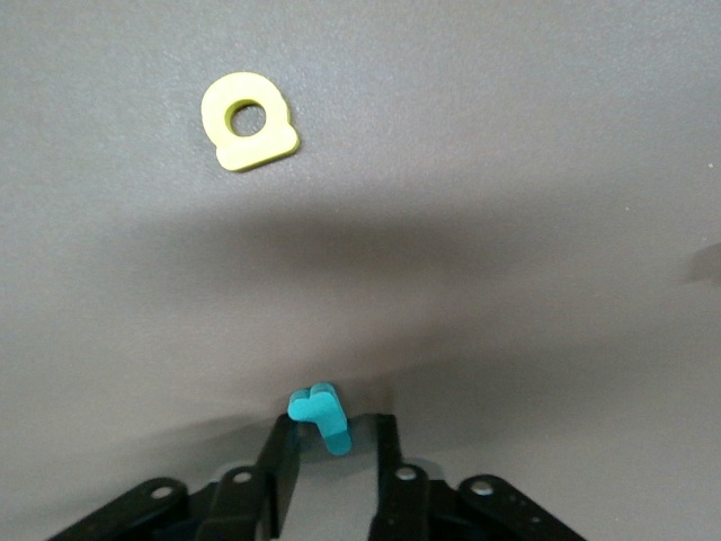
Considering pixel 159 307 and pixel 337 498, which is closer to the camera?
pixel 159 307

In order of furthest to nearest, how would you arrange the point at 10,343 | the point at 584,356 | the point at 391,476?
the point at 584,356
the point at 10,343
the point at 391,476

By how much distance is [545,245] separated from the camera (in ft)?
0.494

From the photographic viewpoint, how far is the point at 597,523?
17.9cm

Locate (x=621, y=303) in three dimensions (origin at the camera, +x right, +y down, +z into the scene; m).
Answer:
(0.094, 0.010, 0.158)

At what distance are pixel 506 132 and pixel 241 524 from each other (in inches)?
5.18

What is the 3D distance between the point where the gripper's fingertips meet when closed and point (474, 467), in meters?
0.054

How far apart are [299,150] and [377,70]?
0.034 meters

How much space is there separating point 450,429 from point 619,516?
0.282 feet

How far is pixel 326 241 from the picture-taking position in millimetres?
143

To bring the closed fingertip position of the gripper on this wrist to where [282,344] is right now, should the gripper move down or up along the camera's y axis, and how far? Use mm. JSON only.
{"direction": "up", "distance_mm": 39}

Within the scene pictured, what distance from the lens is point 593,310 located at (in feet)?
0.517

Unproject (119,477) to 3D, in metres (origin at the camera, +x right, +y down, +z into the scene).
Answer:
(-0.087, 0.072, 0.155)

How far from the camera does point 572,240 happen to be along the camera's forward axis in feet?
0.496

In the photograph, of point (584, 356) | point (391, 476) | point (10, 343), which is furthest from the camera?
point (584, 356)

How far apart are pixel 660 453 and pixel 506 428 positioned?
0.067 m

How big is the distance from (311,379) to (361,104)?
9.3cm

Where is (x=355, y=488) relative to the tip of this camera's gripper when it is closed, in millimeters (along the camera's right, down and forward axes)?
(7, 18, 0)

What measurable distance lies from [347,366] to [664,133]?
0.134 m

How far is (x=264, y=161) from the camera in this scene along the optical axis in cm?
13.3

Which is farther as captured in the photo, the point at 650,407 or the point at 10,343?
the point at 650,407

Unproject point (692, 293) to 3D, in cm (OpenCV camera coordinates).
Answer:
(12.1, 0.7, 16.0)

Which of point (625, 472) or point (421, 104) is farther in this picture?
point (625, 472)

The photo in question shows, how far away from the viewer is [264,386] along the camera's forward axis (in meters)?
0.152

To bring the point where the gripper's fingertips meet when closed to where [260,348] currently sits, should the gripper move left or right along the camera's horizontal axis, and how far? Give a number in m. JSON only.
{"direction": "left", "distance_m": 0.025}

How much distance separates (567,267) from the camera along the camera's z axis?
0.502 ft

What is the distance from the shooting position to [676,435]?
6.81 inches
